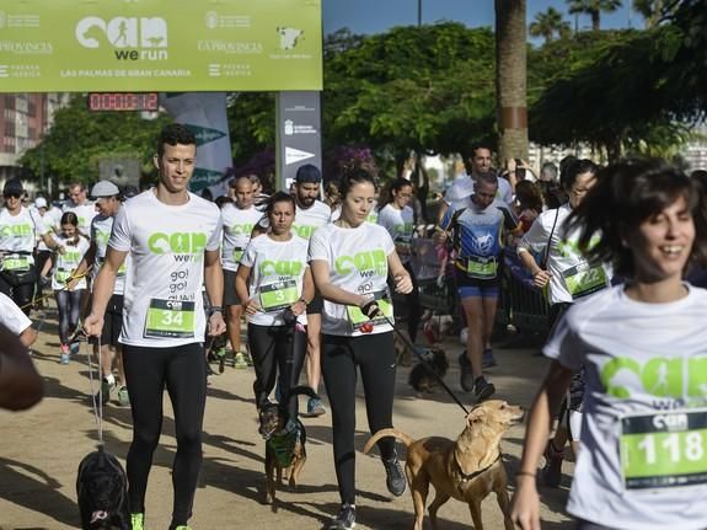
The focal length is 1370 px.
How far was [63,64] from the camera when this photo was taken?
2182 cm

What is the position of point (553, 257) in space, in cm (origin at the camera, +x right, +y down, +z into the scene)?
(121, -4, 829)

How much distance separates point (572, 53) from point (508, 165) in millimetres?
20565

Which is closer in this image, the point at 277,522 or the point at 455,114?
the point at 277,522

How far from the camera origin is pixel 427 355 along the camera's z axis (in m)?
11.7

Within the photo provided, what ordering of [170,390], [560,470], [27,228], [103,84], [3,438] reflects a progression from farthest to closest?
[103,84] > [27,228] > [3,438] > [560,470] > [170,390]

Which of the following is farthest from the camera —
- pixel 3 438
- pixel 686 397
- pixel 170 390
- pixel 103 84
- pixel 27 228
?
pixel 103 84

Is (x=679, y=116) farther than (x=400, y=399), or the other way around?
(x=679, y=116)

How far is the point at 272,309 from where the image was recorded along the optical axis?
972 centimetres

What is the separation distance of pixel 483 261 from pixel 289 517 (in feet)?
14.2

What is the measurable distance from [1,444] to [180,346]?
383cm

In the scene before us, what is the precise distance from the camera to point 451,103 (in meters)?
36.6

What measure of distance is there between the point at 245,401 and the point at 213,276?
505 cm

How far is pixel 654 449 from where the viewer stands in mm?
3601

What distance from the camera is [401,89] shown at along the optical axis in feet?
123

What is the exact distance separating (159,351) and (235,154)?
130 ft

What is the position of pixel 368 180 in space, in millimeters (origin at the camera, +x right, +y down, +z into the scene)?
(81, -464, 7511)

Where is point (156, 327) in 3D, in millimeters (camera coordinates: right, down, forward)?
(-945, 301, 6610)

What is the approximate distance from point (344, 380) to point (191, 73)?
50.9 feet

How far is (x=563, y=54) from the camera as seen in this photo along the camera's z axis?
40012mm

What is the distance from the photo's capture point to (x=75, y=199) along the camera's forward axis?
1845 centimetres

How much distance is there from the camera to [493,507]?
298 inches

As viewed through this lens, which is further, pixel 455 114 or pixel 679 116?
pixel 455 114
